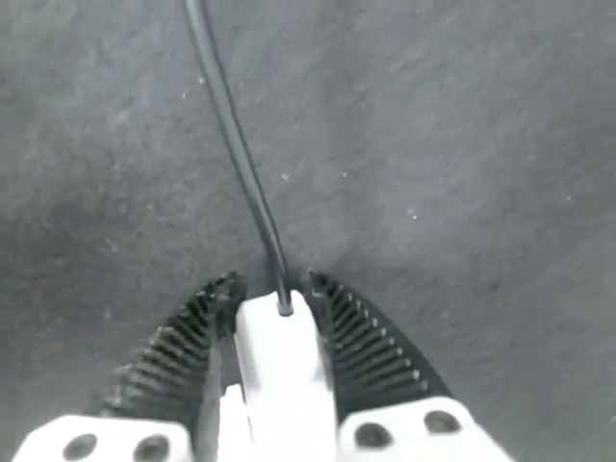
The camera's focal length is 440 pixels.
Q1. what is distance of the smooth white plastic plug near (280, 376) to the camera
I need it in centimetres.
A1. Around 11.3 cm.

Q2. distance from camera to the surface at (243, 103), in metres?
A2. Around 0.122 m.

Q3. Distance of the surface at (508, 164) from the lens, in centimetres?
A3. Around 13.2 cm.

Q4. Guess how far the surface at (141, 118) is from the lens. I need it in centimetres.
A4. Around 12.2 cm.

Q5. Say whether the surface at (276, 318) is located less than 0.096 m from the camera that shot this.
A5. No.

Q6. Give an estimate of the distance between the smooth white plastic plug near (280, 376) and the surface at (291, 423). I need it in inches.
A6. Around 0.5 in.

